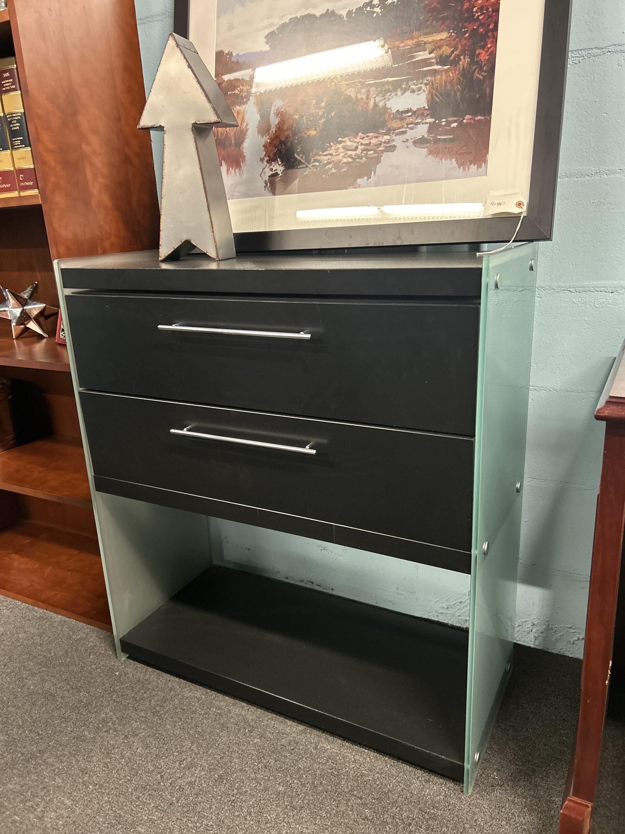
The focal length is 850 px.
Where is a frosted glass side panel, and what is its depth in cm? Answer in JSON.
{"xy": [497, 482], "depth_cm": 153.2}
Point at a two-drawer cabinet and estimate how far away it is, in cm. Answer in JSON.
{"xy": [312, 463], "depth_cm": 150.8}
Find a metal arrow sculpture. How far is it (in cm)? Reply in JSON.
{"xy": [190, 153], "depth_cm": 163.5}
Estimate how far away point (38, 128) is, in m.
1.757
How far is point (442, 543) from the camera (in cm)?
143.3
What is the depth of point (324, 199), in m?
1.765
